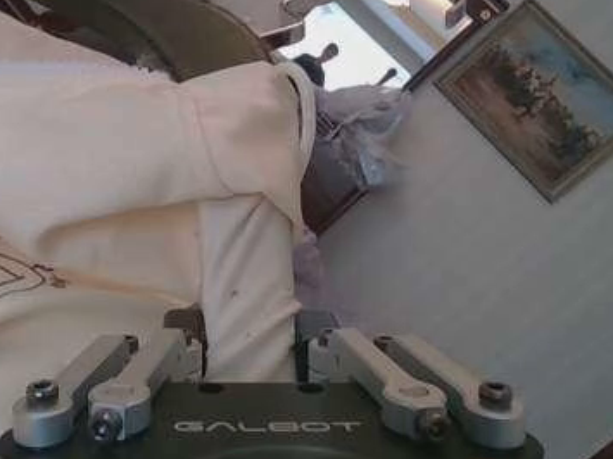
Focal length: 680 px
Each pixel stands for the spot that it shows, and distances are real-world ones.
Input: Between pixel (603, 416) and pixel (366, 21), what's the distance? Roughly is fine. Answer in a sentence.
Output: Measured point to point, pixel (603, 416) and pixel (366, 21) are 2.2 meters apart.
Input: Depth to pixel (603, 416), please. Roughly is fine. Answer in a sentence.
Output: The z-distance from the camera to pixel (603, 416) is 3.4 meters.
Input: Could you estimate how far pixel (392, 264) is from the camera? Roughly is fine. Answer in a sentence.
Output: Pixel (392, 264) appears at a camera distance of 3.5 meters.
Input: What is the distance between pixel (392, 264) and pixel (411, 92), measured point to point? Roughly is fine. Answer in a sentence.
Output: From pixel (392, 264) to pixel (411, 92) it is 0.9 meters.
Input: How far does pixel (503, 190) lie from the point of view of this shot? Roughly is fine. Answer in a sentence.
Output: Pixel (503, 190) is at a depth of 3.4 meters.
Input: Work out how far pixel (487, 118) is from the camera's viewpoint. Roughly is fine. Answer in a sentence.
Output: Seen from the camera, pixel (487, 118) lies at a depth of 3.4 meters.
Input: How far back from the lens is pixel (536, 76)? Roughly is fine. Answer in a sentence.
Output: In this image, the depth of pixel (536, 76) is roughly 3.3 meters.
